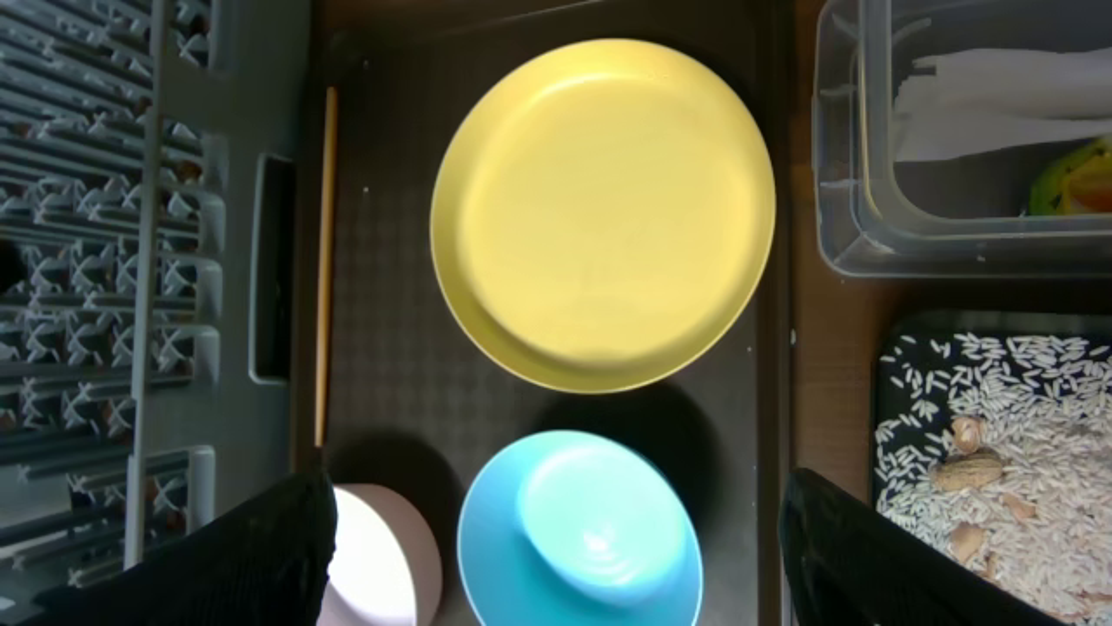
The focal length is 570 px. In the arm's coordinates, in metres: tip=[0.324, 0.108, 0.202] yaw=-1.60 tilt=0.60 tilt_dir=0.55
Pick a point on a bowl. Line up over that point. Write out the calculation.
Bowl: at (577, 546)
Spot straight below the gripper: (696, 404)
Error right in the image ≈ -0.063 m
Error up in the image ≈ -0.078 m
Image right, in the arm's axes = (cos(yaw), sin(yaw)) = (cos(-1.60), sin(-1.60)) = (-0.029, -1.000)
Image up, in the arm's axes = (-sin(yaw), cos(yaw)) = (1.000, -0.029)
Move = error right × image right + error up × image up = -0.063 × (-0.029, -1.000) + (-0.078) × (1.000, -0.029) = (-0.076, 0.065) m
New position = tip + move = (0.324, 0.108) + (-0.076, 0.065) = (0.248, 0.173) m
Length of the move = √((-0.076)² + 0.065²) = 0.100 m
Already lined up (within 0.02 m)? 0.100 ≥ 0.02, so no
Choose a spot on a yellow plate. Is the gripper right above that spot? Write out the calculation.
Yellow plate: at (603, 199)
Spot straight below the gripper: (696, 404)
Error right in the image ≈ -0.047 m
Error up in the image ≈ 0.110 m
Image right, in the arm's axes = (cos(yaw), sin(yaw)) = (cos(-1.60), sin(-1.60)) = (-0.029, -1.000)
Image up, in the arm's axes = (-sin(yaw), cos(yaw)) = (1.000, -0.029)
Move = error right × image right + error up × image up = -0.047 × (-0.029, -1.000) + 0.110 × (1.000, -0.029) = (0.111, 0.044) m
New position = tip + move = (0.324, 0.108) + (0.111, 0.044) = (0.435, 0.152) m
Length of the move = √(0.111² + 0.044²) = 0.119 m
Lined up (within 0.02 m)? 0.119 ≥ 0.02, so no
